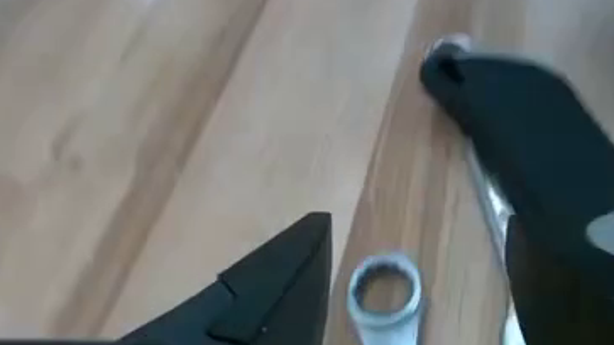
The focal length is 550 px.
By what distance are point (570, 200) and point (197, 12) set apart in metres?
0.18

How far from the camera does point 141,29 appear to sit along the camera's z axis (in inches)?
10.11

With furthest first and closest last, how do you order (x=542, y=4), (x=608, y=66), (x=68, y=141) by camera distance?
(x=68, y=141) > (x=542, y=4) > (x=608, y=66)

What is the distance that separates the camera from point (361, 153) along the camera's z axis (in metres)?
0.19

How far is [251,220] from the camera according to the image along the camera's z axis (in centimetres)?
18.5

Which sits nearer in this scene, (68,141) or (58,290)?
(58,290)

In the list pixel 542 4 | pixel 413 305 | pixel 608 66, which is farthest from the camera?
pixel 542 4

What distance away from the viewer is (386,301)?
15.8 cm

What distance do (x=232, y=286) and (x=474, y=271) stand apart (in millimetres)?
99

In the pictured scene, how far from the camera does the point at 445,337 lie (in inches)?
5.83

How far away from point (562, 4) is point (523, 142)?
0.08 metres

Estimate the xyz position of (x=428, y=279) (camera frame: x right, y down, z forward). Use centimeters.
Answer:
(3.6, 3.1, 15.8)

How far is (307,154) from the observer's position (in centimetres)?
19.4

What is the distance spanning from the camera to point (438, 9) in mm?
216

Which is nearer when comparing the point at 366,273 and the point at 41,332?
the point at 366,273

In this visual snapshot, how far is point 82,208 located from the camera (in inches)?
8.17

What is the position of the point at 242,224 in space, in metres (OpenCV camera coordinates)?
(-0.021, 0.017, 0.186)

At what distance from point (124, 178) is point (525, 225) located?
15.7 cm

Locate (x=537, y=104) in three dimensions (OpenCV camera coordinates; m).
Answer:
(0.069, -0.020, 0.157)

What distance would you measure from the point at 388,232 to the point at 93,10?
191 mm

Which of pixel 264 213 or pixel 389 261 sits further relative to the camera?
pixel 264 213

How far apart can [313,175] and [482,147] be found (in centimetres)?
5.8

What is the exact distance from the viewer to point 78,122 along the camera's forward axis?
0.23 m
